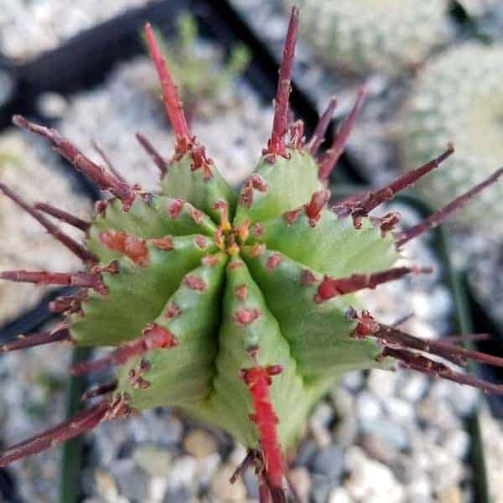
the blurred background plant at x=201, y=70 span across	1 in
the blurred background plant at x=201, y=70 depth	9 in
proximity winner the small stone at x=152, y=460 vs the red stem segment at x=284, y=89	The red stem segment
